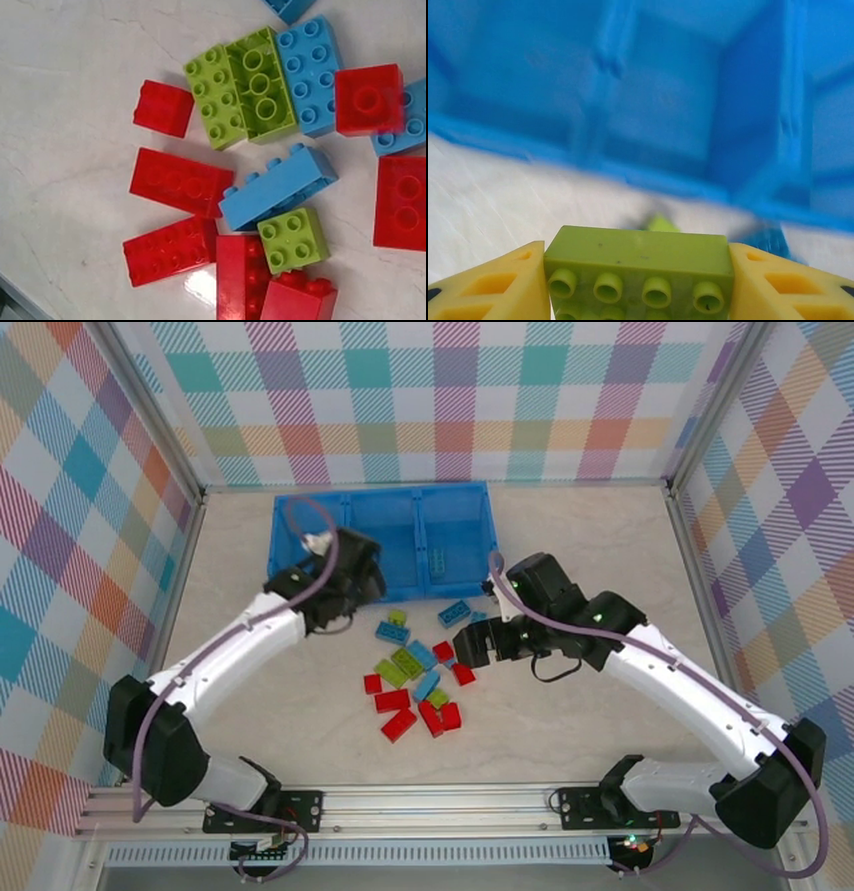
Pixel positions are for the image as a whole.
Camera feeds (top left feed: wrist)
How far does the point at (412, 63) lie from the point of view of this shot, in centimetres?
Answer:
27 cm
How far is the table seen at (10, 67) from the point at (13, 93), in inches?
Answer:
1 in
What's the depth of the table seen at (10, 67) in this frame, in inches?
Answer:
17 in
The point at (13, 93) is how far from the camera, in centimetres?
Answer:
44 cm
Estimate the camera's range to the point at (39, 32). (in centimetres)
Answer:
43 cm
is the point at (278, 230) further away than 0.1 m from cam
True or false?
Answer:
true
